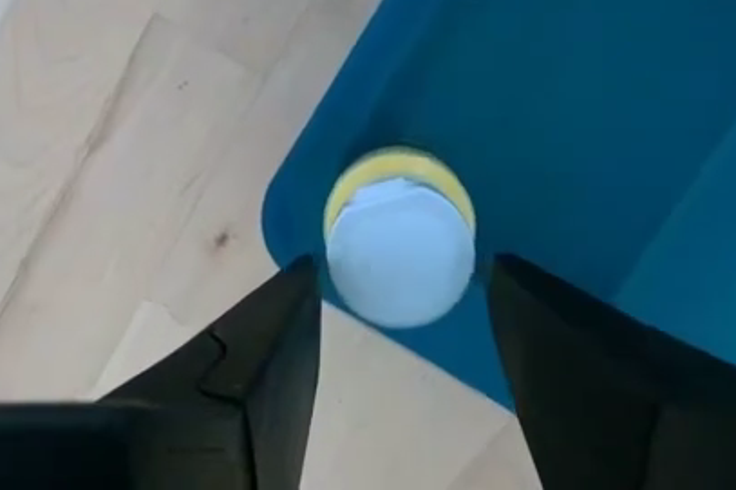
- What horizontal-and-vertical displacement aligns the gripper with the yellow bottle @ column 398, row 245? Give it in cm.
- 0.1 centimeters left, 1.1 centimeters up.
